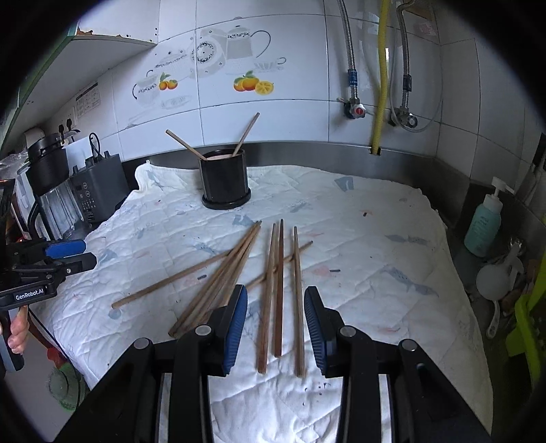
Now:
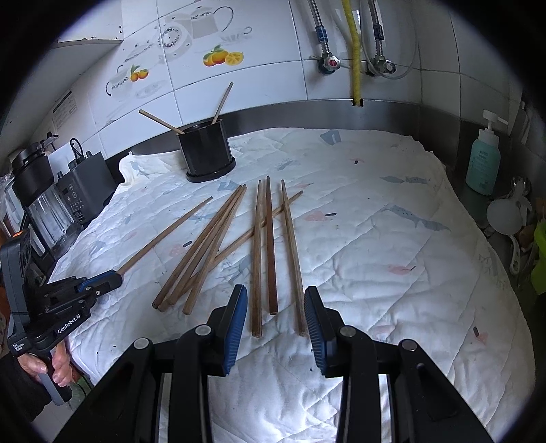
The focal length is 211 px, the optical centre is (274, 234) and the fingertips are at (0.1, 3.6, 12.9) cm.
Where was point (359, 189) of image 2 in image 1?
[364, 246]
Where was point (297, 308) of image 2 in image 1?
[297, 353]
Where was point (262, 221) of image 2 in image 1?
[274, 268]
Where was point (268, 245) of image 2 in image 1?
[278, 292]
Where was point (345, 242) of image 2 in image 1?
[344, 300]
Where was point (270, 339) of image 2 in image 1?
[273, 376]
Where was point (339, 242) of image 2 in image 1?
[339, 300]
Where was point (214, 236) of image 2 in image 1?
[229, 275]
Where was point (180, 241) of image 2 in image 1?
[194, 273]
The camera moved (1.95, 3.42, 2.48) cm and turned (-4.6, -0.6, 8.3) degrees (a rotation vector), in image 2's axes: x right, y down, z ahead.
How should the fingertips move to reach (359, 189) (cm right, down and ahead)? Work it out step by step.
Same point in image 1: (364, 246)
Lens distortion: too large to triangulate
Depth by eye ≈ 25.2 cm
Right of the camera ≈ 11.1 cm
Down from the camera ≈ -5.8 cm
From the fingertips = (right, down, depth) - fingertips = (11.1, -5.8, 25.2) - (0.1, 3.6, 12.9) = (11.0, -9.4, 12.3) cm
Would the fingertips close on that exact spot? no
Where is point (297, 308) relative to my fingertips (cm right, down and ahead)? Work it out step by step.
Same point in image 1: (297, 353)
Lens distortion: too large to triangulate
Depth by eye ≈ 14.4 cm
Right of the camera ≈ 1.7 cm
Down from the camera ≈ 5.3 cm
From the fingertips = (right, down, depth) - fingertips = (1.7, 5.3, 14.4) - (0.1, 3.6, 12.9) = (1.6, 1.7, 1.5) cm
Would the fingertips close on that exact spot? no
